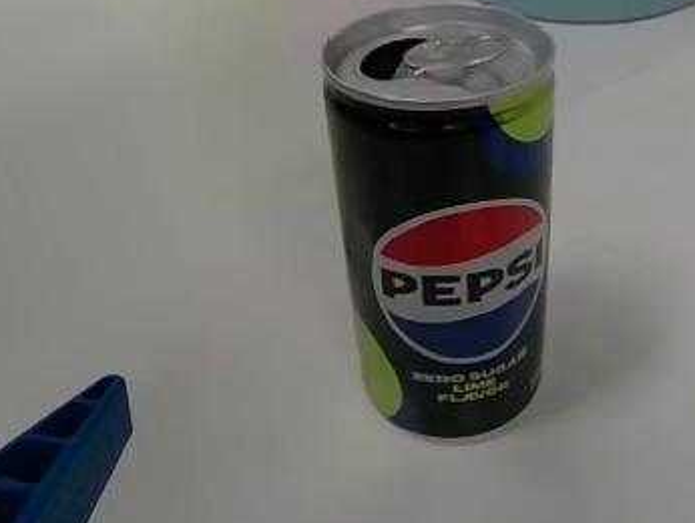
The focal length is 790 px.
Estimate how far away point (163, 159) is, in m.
0.341
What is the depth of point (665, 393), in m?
0.219
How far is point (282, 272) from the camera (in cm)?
27.3
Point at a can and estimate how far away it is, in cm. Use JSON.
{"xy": [440, 149], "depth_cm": 15.9}
